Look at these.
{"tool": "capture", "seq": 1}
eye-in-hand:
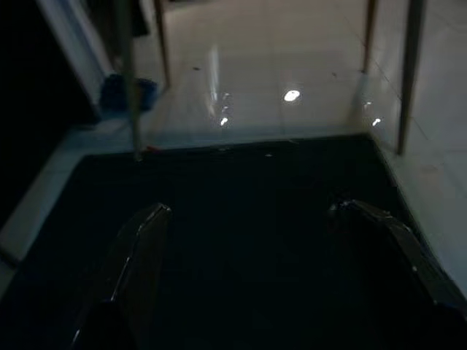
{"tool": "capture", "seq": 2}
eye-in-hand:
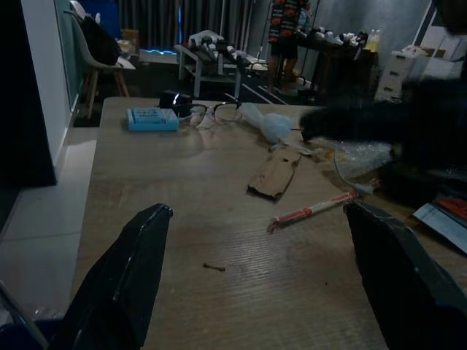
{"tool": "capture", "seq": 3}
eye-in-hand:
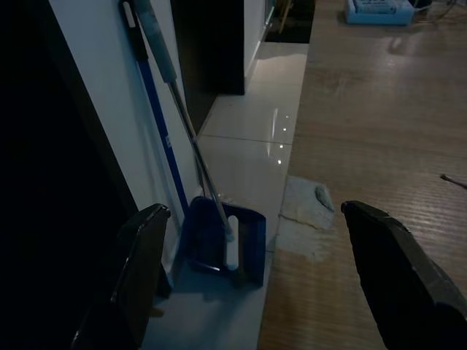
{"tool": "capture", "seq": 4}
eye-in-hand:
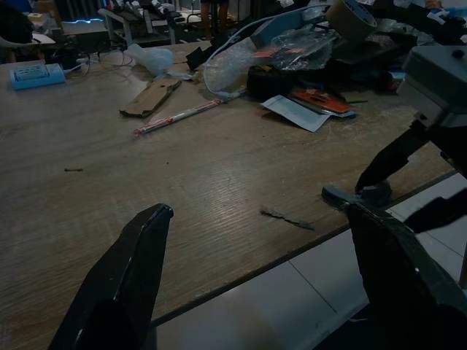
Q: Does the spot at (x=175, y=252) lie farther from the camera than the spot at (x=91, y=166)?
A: no
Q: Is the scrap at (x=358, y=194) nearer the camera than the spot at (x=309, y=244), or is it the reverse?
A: the spot at (x=309, y=244)
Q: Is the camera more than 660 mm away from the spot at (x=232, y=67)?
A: no
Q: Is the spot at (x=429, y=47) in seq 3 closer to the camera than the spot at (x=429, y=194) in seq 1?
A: yes
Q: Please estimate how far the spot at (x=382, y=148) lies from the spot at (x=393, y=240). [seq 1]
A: 1251 mm
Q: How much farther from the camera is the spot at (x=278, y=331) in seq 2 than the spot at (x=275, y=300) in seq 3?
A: 54 mm
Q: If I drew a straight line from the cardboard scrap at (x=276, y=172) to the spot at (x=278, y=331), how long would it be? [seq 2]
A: 223 mm
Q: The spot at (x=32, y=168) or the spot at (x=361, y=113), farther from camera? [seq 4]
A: the spot at (x=361, y=113)
